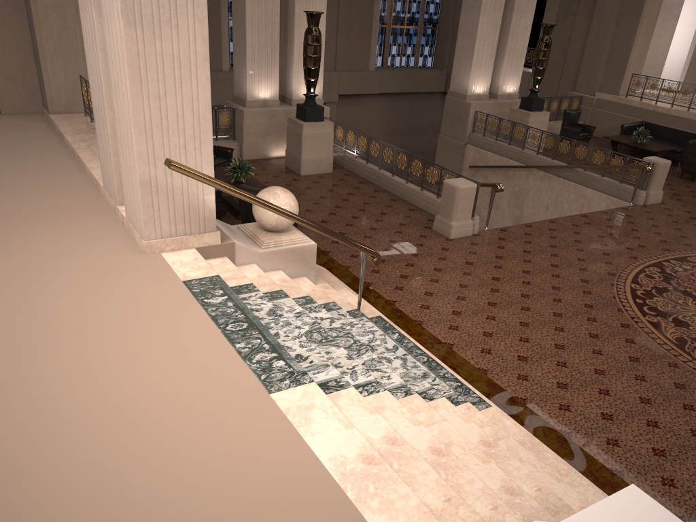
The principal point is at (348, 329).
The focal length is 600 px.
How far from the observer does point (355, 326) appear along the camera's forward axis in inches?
226

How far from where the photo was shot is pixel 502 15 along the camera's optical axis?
573 inches

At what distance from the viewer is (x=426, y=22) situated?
844 inches

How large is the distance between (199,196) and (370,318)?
2181 millimetres

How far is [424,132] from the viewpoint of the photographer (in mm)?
23238

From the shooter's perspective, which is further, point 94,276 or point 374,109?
point 374,109

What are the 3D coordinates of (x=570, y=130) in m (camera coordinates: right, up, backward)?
(5.73, 5.14, -15.42)

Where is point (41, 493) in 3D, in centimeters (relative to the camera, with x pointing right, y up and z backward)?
(-154, -83, -301)

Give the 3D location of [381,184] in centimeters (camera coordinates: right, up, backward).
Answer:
(63, 272, -1122)

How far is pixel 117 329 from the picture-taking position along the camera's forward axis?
14.4 ft

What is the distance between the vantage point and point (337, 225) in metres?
9.32

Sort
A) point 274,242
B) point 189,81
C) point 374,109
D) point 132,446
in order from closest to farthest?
point 132,446 < point 189,81 < point 274,242 < point 374,109

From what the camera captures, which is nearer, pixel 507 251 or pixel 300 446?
pixel 300 446

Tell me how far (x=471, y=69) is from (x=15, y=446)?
13940 millimetres

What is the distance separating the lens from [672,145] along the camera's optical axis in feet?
47.8

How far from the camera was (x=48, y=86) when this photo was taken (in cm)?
950

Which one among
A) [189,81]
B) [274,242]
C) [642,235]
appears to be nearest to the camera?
[189,81]

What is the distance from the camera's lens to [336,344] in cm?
495

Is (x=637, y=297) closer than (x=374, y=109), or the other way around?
(x=637, y=297)

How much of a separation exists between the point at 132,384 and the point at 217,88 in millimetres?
16031

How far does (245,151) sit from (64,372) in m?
9.08

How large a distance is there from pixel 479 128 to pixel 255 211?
394 inches

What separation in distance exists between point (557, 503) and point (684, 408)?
8.60ft
